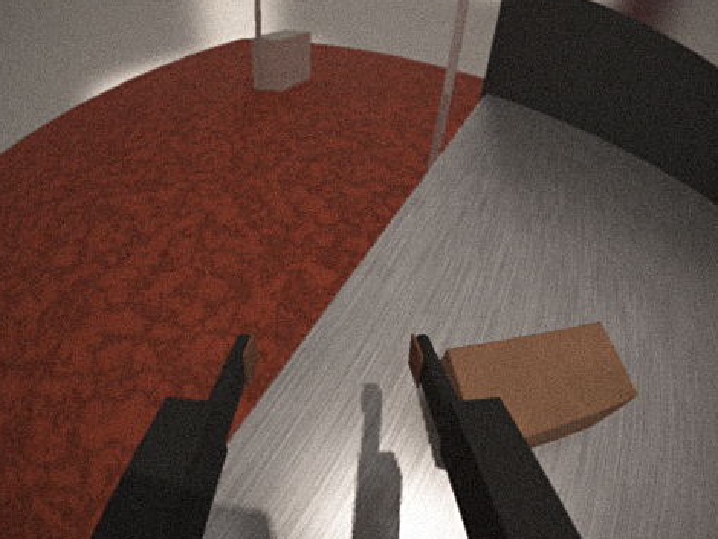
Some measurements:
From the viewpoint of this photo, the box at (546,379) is 17.0cm away.
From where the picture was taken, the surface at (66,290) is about 128.5cm away.
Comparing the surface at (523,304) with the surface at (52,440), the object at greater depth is the surface at (52,440).
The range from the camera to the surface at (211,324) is 125.8cm.
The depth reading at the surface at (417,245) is 30.8cm.
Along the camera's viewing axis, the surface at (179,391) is 106.1cm out.
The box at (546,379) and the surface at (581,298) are 15.1cm apart.
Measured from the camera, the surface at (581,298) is 28.0cm away.
